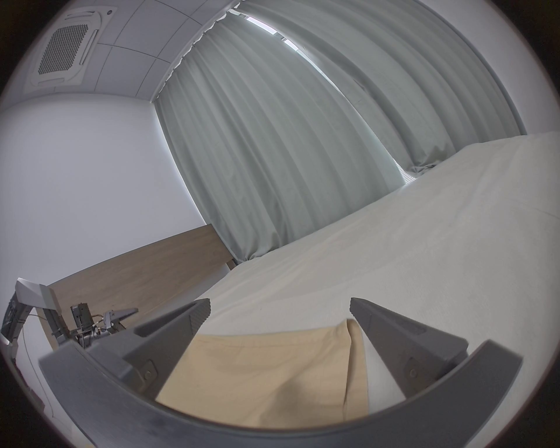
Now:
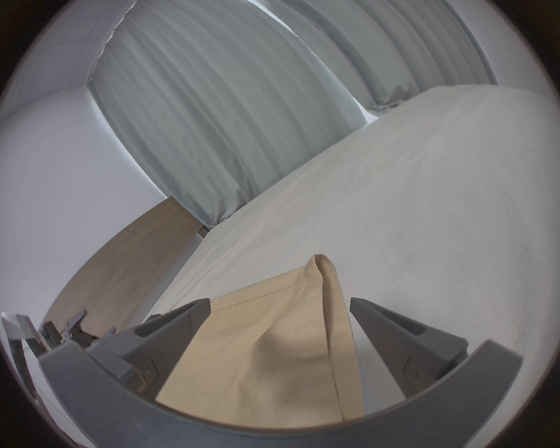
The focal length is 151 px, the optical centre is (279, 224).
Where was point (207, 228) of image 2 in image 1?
[236, 262]
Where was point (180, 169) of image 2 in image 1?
[224, 202]
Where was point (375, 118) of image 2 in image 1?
[413, 179]
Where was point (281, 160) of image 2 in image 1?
[319, 212]
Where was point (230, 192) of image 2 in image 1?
[266, 234]
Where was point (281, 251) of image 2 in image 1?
[312, 306]
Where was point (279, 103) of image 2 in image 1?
[324, 159]
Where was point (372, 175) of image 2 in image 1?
[407, 245]
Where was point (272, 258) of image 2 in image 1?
[303, 311]
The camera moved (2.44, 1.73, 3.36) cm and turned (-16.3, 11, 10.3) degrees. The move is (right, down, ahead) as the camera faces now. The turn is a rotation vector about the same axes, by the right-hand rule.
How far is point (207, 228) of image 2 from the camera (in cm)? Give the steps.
Match in image 1: (236, 262)
Lens distortion: small
Without the rotation = (236, 262) rotated by (16.3, -11, -10.3) degrees = (209, 229)
Parallax in x = 209 − 207 = 2 px, too small to triangulate
Estimated depth ≈ 126.5 cm
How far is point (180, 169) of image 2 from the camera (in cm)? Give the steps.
Match in image 1: (224, 202)
Lens distortion: too large to triangulate
Estimated depth ≈ 101.5 cm
